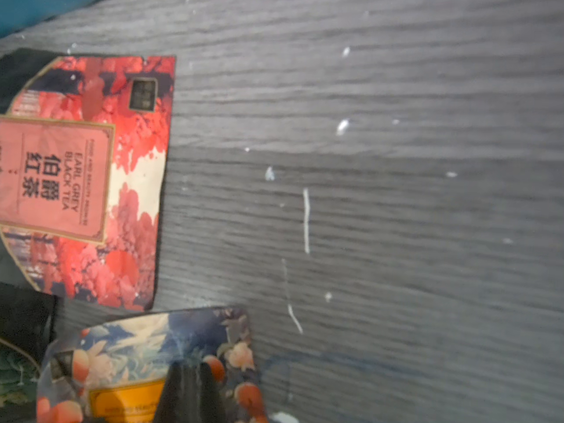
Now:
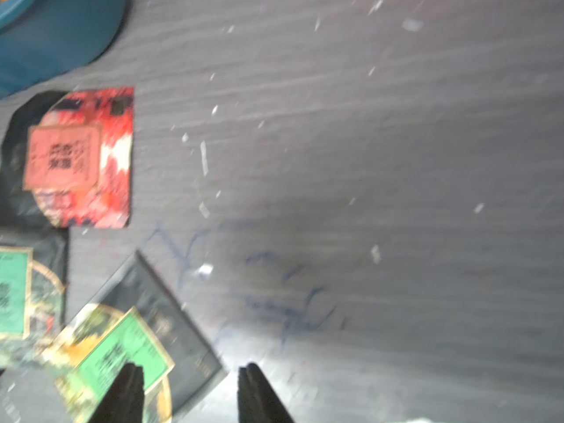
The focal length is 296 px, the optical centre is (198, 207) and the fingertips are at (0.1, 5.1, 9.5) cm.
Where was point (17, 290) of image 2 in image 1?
out of view
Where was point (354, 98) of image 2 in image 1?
out of view
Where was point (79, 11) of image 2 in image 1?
out of view
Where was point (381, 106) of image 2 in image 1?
out of view
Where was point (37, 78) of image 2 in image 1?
[2, 26]
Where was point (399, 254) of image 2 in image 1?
out of view
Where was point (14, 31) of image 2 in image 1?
out of view
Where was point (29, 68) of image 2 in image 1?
out of view
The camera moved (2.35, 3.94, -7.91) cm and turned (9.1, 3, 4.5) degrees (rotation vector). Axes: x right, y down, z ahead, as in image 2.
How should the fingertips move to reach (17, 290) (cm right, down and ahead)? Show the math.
Same point in image 1: out of view, so can't triangulate
Depth by eye ~ 17.9 cm
Right of the camera ~ -11.0 cm
Down from the camera ~ 4.7 cm
From the fingertips = (right, down, depth) - fingertips = (-11.0, 4.7, 17.9) - (0.1, 5.1, 9.5) = (-11.1, -0.4, 8.4) cm
Is that point where the fingertips would close? no
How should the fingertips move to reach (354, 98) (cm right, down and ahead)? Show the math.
Same point in image 1: out of view, so can't triangulate
Depth by eye ~ 13.9 cm
Right of the camera ~ 7.4 cm
Down from the camera ~ -4.8 cm
From the fingertips = (right, down, depth) - fingertips = (7.4, -4.8, 13.9) - (0.1, 5.1, 9.5) = (7.3, -9.9, 4.4) cm
Is that point where the fingertips would close? no
